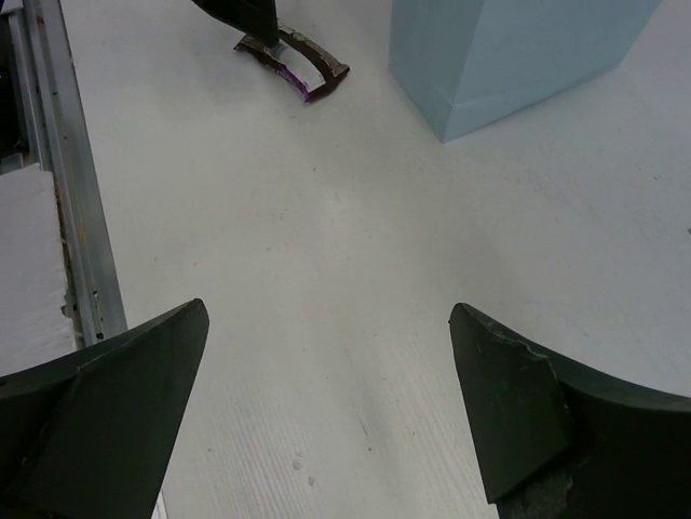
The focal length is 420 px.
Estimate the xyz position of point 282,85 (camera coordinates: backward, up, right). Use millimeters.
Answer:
(-439, 187, -66)

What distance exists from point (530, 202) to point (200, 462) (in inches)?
13.66

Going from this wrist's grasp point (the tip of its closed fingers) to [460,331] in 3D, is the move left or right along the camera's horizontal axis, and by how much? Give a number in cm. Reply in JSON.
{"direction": "right", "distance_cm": 4.5}

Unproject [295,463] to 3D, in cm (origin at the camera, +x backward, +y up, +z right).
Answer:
(-31.1, -14.6, -3.7)

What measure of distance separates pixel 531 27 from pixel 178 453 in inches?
16.10

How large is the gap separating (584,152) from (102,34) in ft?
1.761

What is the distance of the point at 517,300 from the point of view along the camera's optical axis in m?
0.346

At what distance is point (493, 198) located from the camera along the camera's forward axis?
1.248 feet

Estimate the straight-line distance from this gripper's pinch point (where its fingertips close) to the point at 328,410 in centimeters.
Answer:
19.7

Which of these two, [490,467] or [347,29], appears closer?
[490,467]

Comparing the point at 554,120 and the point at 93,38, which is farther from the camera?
the point at 93,38

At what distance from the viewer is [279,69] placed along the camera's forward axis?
1.425 ft

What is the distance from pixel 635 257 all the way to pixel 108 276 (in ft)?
1.508

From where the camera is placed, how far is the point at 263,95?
0.436 m

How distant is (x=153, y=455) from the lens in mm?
109

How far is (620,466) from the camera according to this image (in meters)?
0.060

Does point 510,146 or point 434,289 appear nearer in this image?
point 434,289

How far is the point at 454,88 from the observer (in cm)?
33.7

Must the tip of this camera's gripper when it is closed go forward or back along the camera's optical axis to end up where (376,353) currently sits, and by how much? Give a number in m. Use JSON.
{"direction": "forward", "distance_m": 0.187}

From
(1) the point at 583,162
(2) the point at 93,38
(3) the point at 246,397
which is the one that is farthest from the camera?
(2) the point at 93,38

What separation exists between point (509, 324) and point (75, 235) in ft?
1.314

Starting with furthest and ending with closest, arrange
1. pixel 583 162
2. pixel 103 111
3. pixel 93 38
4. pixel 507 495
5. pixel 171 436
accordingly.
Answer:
pixel 93 38 > pixel 103 111 > pixel 583 162 > pixel 171 436 > pixel 507 495

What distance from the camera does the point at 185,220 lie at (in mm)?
389

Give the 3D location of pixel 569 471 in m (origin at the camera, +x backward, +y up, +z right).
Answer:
(-0.073, -0.036, 0.039)

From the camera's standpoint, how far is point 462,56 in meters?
0.308

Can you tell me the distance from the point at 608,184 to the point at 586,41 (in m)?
0.123

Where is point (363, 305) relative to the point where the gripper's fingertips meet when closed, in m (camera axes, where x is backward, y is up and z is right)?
(-0.202, -0.016, 0.021)
